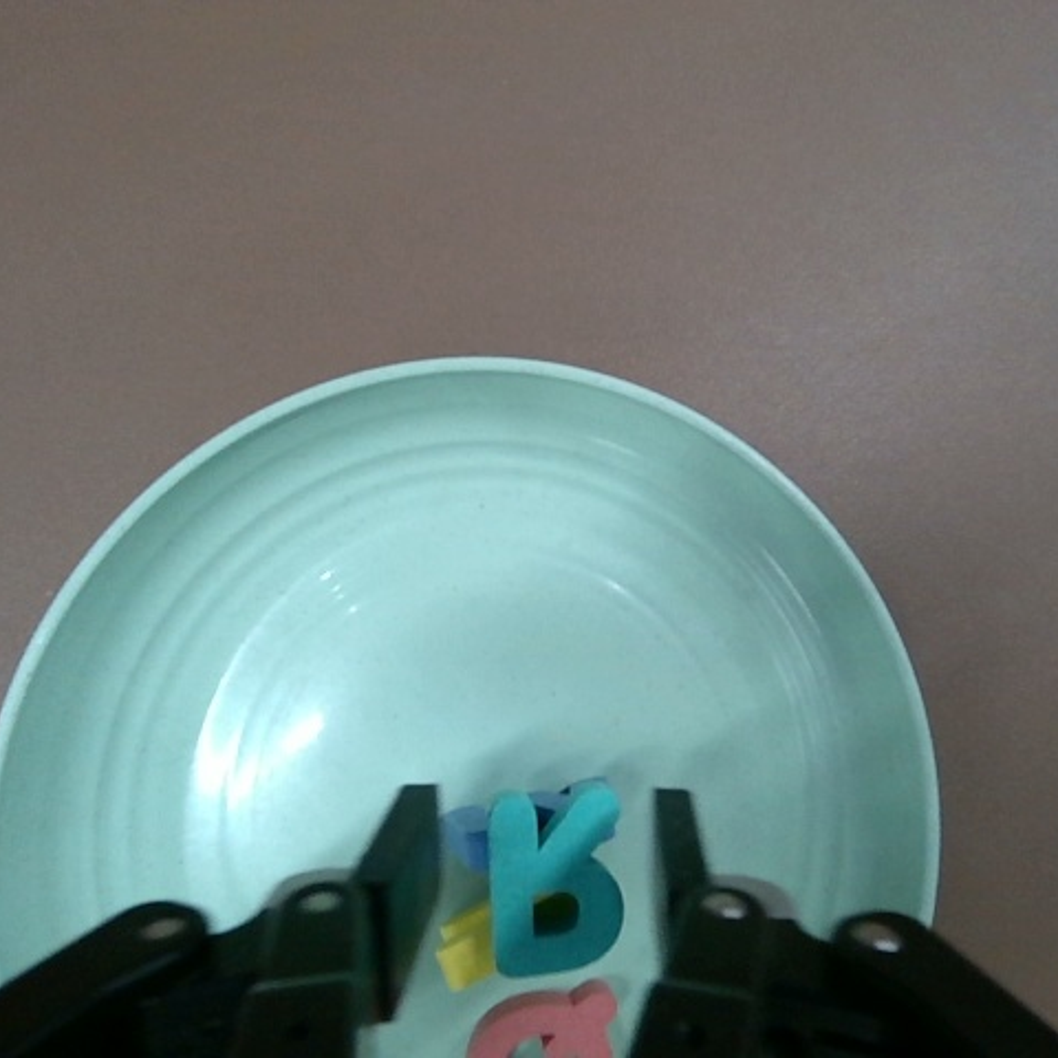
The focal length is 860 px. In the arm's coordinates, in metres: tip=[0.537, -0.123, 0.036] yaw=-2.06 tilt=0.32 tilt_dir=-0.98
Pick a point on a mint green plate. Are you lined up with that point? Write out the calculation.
Mint green plate: at (481, 578)
Spot straight below the gripper: (543, 861)
Gap right in the picture ~ -0.012 m
Gap up in the picture ~ 0.061 m
Picture right, in the arm's axes = (cos(yaw), sin(yaw)) = (cos(-2.06), sin(-2.06)) = (-0.470, -0.883)
Picture up, in the arm's axes = (-sin(yaw), cos(yaw)) = (0.883, -0.470)
Move = gap right * picture right + gap up * picture up = -0.012 * (-0.470, -0.883) + 0.061 * (0.883, -0.470) = (0.060, -0.018) m
Target = tip + move = (0.537, -0.123) + (0.060, -0.018) = (0.597, -0.141) m
Length of the move = sqrt(0.060**2 + (-0.018)**2) = 0.063 m
Lined up (within 0.02 m)? 0.063 >= 0.02, so no
